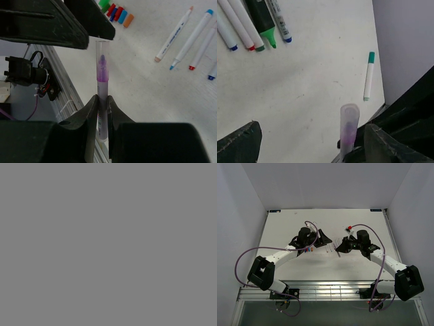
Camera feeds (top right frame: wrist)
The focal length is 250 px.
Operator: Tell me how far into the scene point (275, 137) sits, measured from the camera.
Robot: 34.7 cm
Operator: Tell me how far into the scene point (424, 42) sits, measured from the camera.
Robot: 66.1 cm
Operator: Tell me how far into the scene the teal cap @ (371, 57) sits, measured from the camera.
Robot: 60.7 cm
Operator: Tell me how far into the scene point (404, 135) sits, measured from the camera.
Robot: 19.5 cm
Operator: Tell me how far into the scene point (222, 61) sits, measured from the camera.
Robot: 28.0 cm
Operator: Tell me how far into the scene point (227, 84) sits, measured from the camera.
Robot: 28.5 cm
